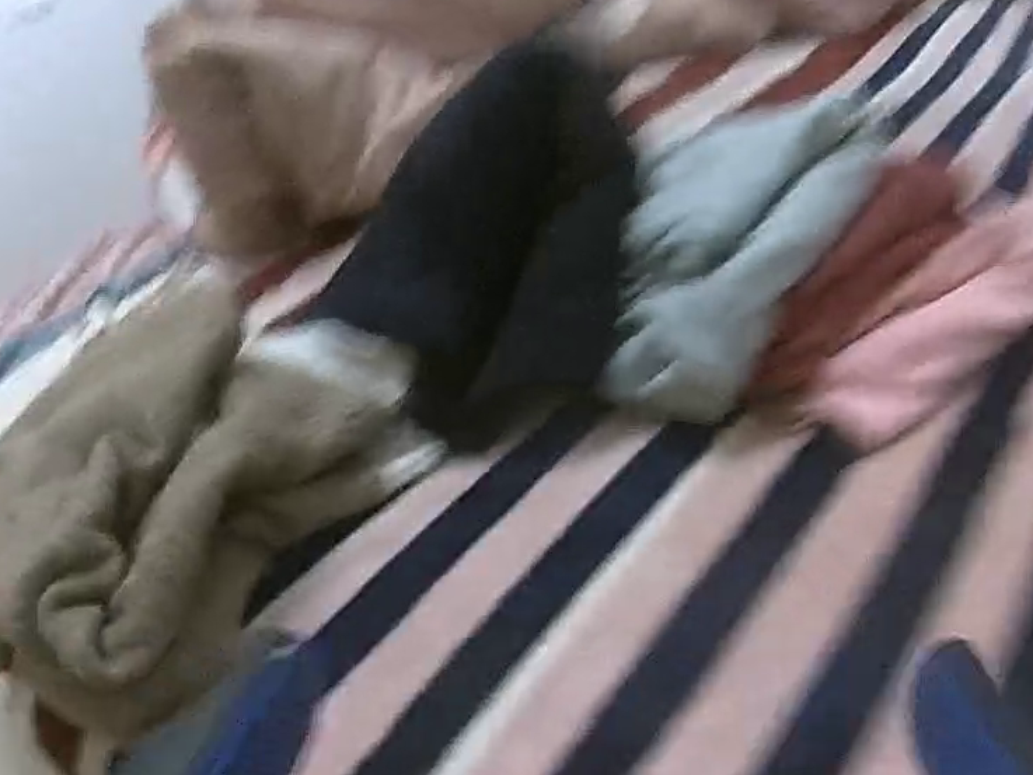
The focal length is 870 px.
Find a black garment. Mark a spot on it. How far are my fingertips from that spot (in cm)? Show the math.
Where the fingertips would meet: at (614, 652), depth ≈ 12.9 cm
Black garment: at (487, 264), depth ≈ 47.9 cm
Forward = object depth - fingertip depth = 47.9 - 12.9 = 35.0 cm
Right of the fingertips ≈ -6.9 cm
Down from the fingertips ≈ -12.1 cm
Total distance = √(forward² + right² + down²) = √(35.0² + (-6.9)² + (-12.1)²) = 37.7 cm
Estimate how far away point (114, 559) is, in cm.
34.5
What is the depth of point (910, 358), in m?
0.428
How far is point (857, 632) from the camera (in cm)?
31.3
